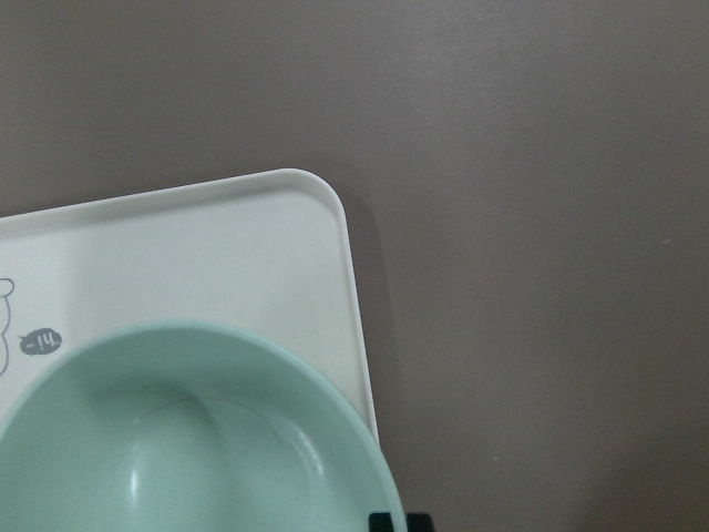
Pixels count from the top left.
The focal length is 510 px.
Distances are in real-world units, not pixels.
Straight-line distance, the spot at pixel (453, 24) to the spot at pixel (31, 167): 0.28m.
Straight-line distance, the spot at pixel (366, 353) to the spot at pixel (265, 170): 0.13m.
Straight-line distance, the spot at pixel (149, 282) to the spot at pixel (376, 185): 0.15m.
Relative to the camera, the spot at pixel (31, 167) sits at a depth of 0.33m.
Along the camera's viewing axis, the spot at pixel (376, 185) is 0.31m out.
The distance from the camera to the spot at pixel (265, 170) is 0.32m.
The distance from the camera to the spot at pixel (453, 24) is 0.31m.
